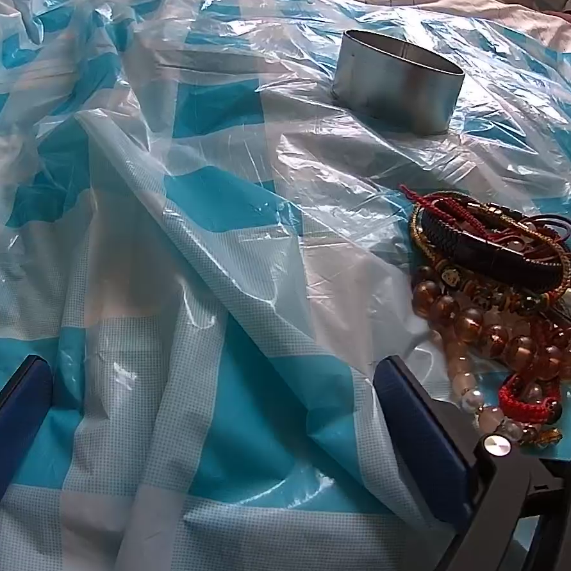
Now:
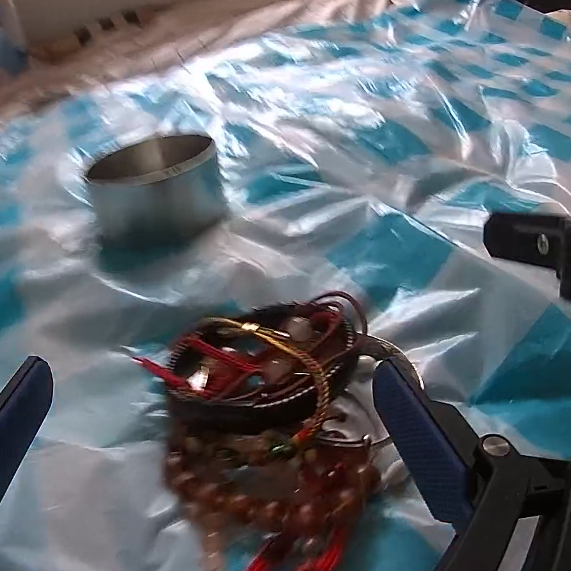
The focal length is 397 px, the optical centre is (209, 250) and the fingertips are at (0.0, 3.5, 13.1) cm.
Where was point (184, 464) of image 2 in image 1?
[440, 293]
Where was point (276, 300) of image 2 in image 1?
[504, 205]
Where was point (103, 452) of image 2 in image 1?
[373, 257]
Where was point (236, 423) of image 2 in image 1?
[498, 269]
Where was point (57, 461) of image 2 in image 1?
[328, 251]
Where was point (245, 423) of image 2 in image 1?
[503, 273]
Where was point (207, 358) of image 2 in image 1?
[461, 217]
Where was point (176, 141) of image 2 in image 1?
[423, 52]
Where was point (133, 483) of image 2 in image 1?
[395, 296]
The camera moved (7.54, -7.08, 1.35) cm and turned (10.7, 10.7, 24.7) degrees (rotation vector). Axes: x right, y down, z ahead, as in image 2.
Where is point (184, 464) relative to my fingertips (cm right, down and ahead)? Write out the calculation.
In image 1: (440, 293)
Lens distortion: too large to triangulate
Depth by eye ≈ 13.0 cm
Right of the camera ≈ -0.9 cm
Down from the camera ≈ 7.8 cm
From the fingertips = (right, down, depth) − fingertips = (-0.9, 7.8, 13.0) − (0.0, 3.5, 13.1) = (-0.9, 4.3, -0.1) cm
Would closing now pinch that exact spot? no
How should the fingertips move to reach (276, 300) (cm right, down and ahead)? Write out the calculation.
In image 1: (504, 205)
Lens distortion: too large to triangulate
Depth by eye ≈ 19.3 cm
Right of the camera = (x − centre x) × depth / focal length = (276 − 209) × 19.3 / 397 = 3.3 cm
Down from the camera = (y − centre y) × depth / focal length = (300 − 250) × 19.3 / 397 = 2.4 cm
From the fingertips = (right, down, depth) − fingertips = (3.3, 2.4, 19.3) − (0.0, 3.5, 13.1) = (3.3, -1.1, 6.2) cm
Would closing now pinch that exact spot? no
